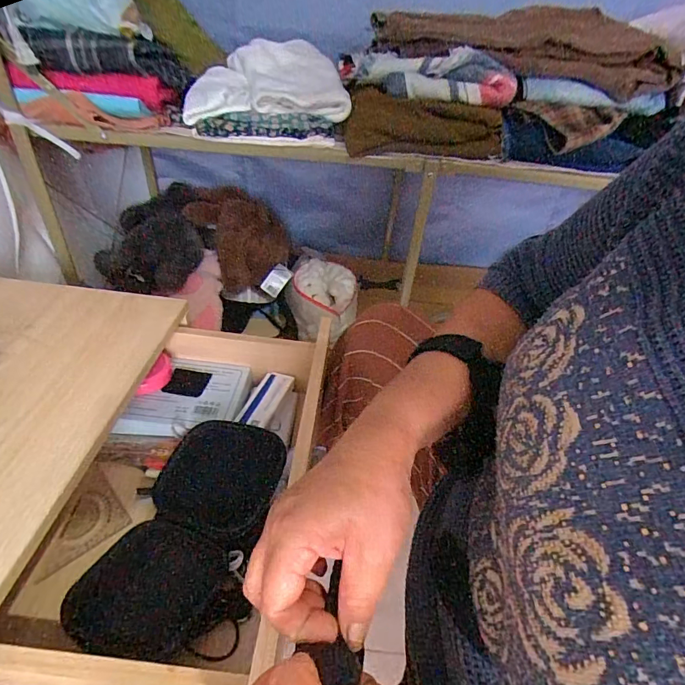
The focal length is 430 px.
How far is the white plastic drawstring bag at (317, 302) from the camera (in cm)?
104.6
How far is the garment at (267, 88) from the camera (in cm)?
74.6
